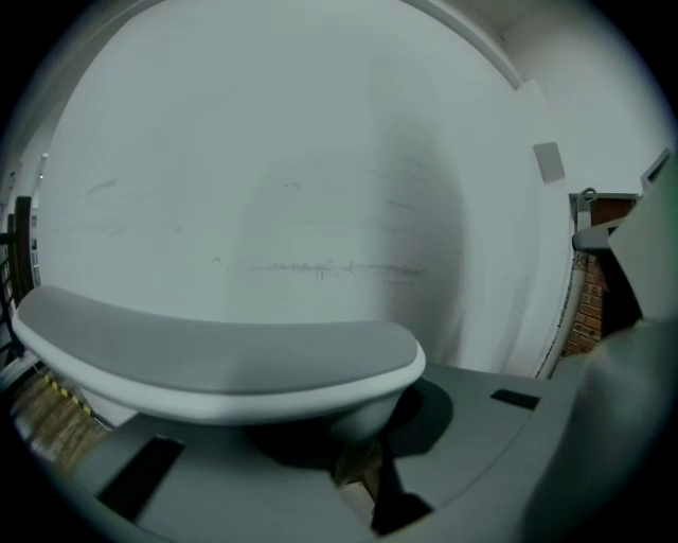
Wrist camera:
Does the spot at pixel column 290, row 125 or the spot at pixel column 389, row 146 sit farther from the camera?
the spot at pixel column 389, row 146
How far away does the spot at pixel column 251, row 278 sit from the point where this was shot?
21.9 centimetres
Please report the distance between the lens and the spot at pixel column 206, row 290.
20.3 centimetres
